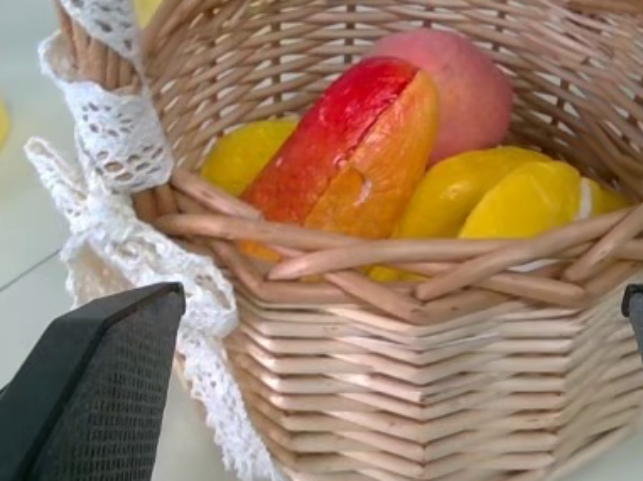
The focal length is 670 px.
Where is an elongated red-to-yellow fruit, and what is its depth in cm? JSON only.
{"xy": [346, 172], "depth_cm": 20.3}
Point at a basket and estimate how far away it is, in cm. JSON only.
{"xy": [466, 383], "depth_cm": 16.5}
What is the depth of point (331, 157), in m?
0.206
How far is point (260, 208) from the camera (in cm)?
21.2
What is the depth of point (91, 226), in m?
0.156
